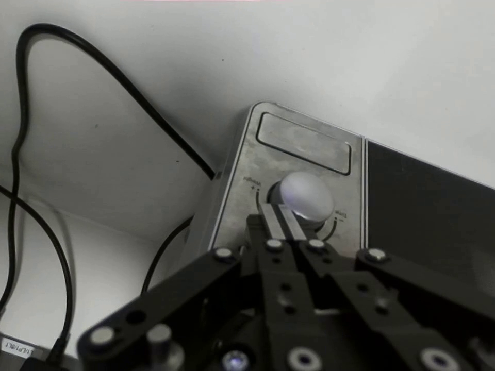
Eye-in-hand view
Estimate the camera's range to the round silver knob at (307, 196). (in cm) Roughly 17.9 cm from the viewpoint.
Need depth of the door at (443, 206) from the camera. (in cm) 21.8 cm from the camera.
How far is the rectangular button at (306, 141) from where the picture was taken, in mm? It's roughly 217 mm from the lens.
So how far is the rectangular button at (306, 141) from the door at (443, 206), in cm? approx 9.4 cm
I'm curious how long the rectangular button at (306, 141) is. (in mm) Approximately 61 mm.
